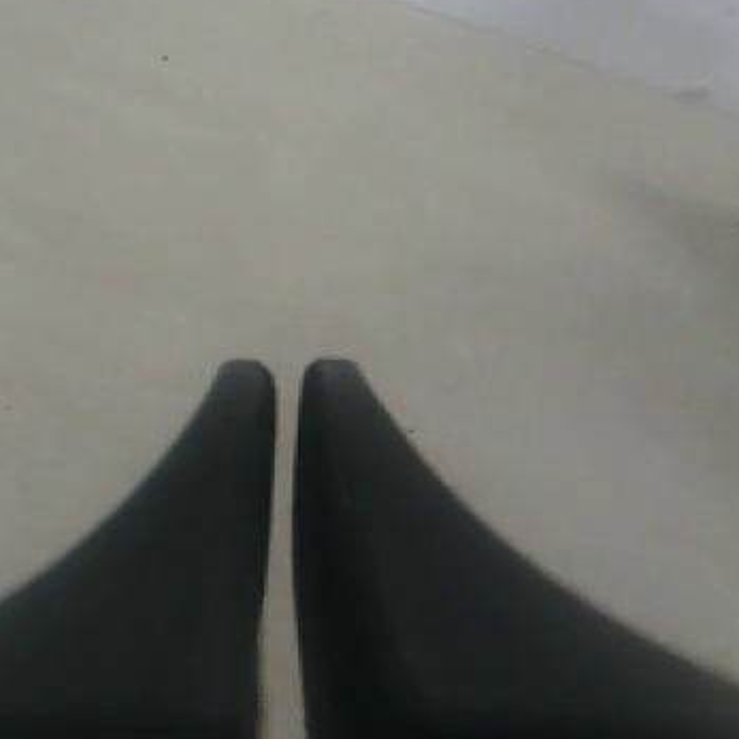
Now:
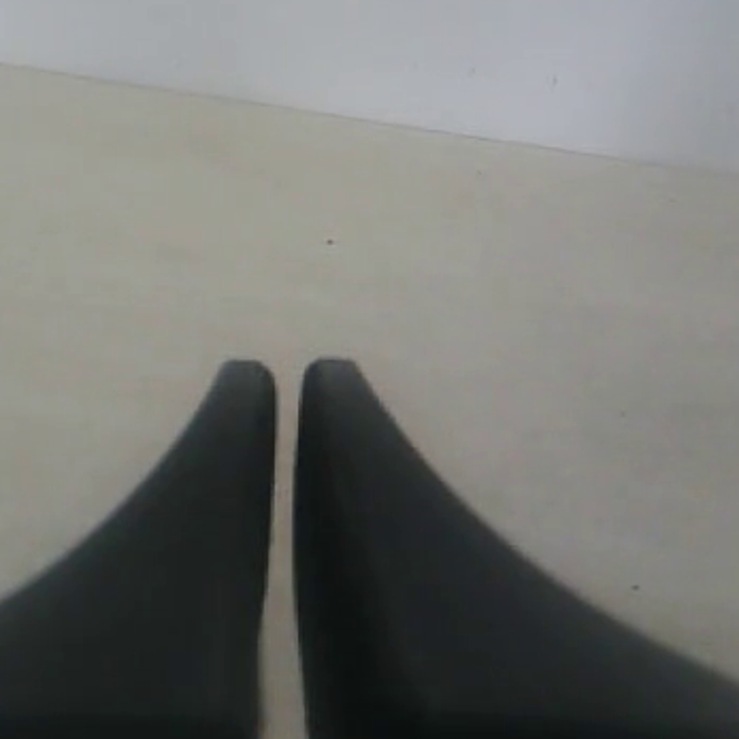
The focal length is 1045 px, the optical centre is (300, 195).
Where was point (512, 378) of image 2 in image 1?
[328, 222]
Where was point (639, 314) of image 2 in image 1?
[460, 179]
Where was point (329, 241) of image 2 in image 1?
[163, 58]
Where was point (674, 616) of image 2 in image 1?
[443, 463]
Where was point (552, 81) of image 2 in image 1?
out of view
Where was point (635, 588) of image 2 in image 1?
[412, 434]
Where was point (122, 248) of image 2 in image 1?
out of view
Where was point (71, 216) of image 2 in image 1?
out of view
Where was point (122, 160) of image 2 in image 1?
out of view
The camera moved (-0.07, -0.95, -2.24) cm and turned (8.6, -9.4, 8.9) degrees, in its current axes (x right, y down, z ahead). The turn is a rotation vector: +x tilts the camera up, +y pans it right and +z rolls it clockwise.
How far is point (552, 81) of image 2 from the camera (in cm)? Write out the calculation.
Same point in image 1: out of view, so can't triangulate
Depth ≈ 68.6 cm
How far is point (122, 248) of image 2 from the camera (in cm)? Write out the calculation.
Same point in image 1: out of view, so can't triangulate
Depth ≈ 52.7 cm
